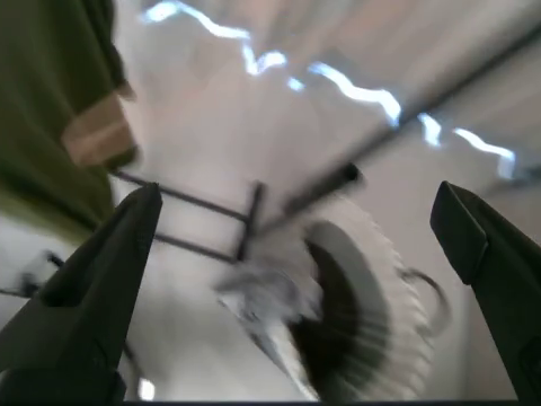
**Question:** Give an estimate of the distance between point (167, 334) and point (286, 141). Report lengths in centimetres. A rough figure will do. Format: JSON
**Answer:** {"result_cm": 73}

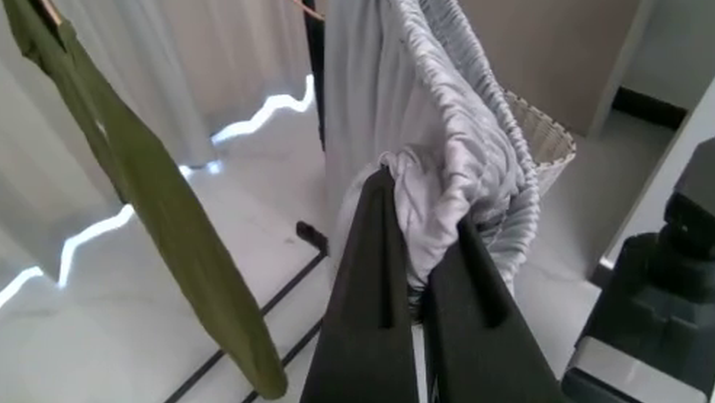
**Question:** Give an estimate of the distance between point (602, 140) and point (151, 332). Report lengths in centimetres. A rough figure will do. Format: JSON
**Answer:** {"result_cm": 151}

